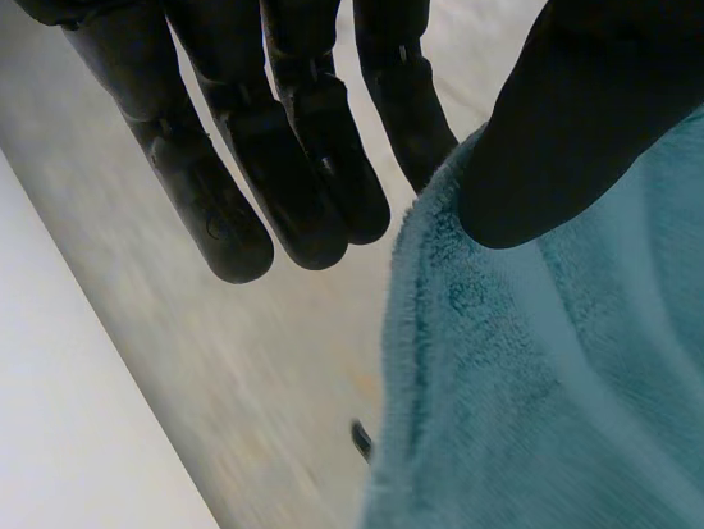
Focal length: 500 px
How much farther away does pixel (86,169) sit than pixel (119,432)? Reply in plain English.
0.136 m behind.
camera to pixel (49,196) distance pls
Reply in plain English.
Depth: 0.706 m.
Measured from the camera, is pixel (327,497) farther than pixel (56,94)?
No.
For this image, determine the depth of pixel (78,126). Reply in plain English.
Looks like 0.719 m.
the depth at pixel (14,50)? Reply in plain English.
Maybe 0.772 m.
